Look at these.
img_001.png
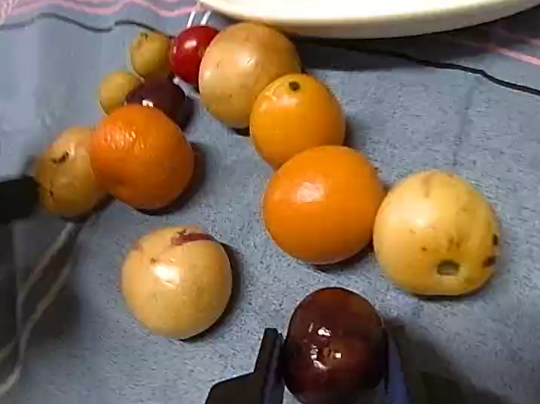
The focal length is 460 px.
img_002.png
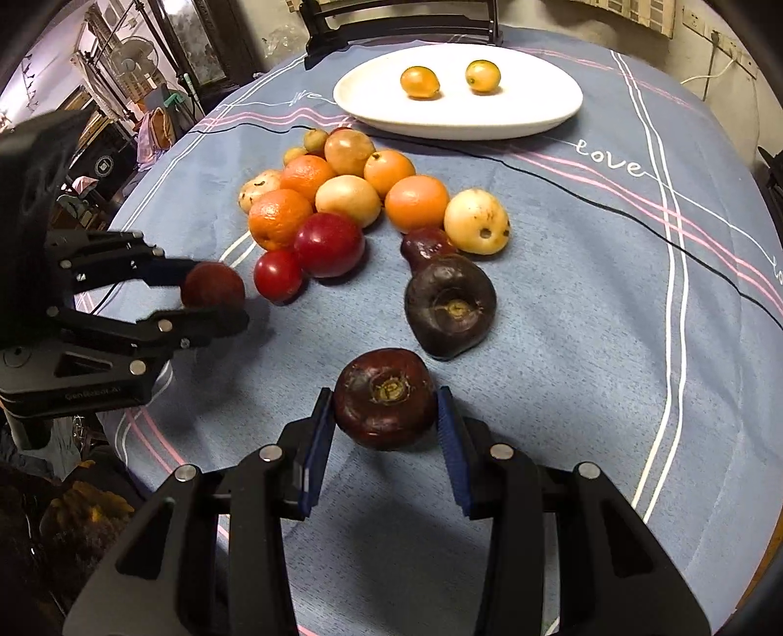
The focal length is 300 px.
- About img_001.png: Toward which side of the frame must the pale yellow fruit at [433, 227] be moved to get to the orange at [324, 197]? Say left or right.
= left
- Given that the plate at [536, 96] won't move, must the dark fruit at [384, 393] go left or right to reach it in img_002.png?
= right
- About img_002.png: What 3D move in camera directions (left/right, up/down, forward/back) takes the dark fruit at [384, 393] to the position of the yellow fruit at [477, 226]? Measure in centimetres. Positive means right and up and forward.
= (+4.8, +7.7, +3.8)
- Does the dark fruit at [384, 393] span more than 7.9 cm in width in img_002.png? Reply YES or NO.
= NO
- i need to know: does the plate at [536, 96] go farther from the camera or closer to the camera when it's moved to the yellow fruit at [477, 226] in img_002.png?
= closer
